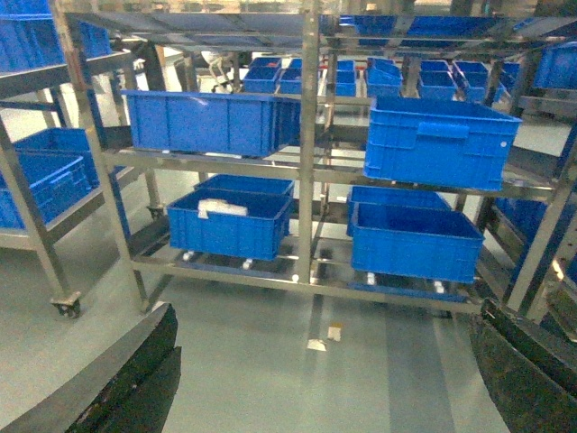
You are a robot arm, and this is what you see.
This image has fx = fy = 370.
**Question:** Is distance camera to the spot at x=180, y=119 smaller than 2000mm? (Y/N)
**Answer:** Y

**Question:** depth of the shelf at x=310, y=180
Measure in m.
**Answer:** 1.018m

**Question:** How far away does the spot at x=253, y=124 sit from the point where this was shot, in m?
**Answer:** 1.044m

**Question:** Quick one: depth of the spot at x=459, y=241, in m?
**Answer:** 1.189m

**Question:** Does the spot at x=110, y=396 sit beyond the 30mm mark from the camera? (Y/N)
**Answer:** Y

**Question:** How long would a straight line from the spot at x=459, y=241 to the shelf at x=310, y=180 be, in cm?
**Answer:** 55.2cm

